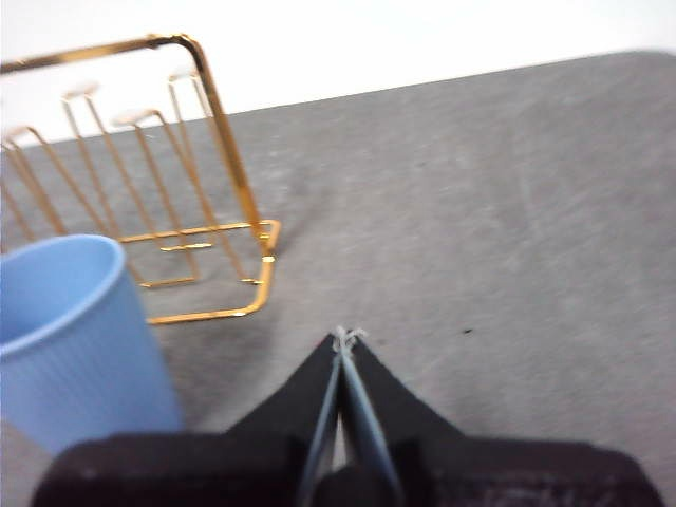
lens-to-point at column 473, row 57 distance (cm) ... 70
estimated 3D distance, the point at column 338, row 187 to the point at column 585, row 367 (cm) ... 28
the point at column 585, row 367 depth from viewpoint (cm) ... 25
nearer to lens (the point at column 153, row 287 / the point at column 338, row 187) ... point at column 153, row 287
